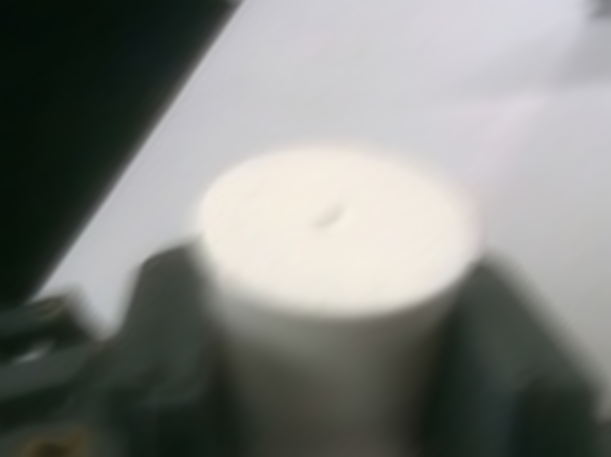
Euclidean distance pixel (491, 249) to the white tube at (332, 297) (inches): 7.0
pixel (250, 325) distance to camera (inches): 3.1
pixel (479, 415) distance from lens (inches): 3.0
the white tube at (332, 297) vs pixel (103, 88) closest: white tube at (332, 297)
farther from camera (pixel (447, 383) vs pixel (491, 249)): pixel (491, 249)
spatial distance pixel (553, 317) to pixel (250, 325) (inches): 6.0
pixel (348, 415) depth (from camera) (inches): 3.3
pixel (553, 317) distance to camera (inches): 8.5
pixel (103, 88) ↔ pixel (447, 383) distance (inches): 46.3
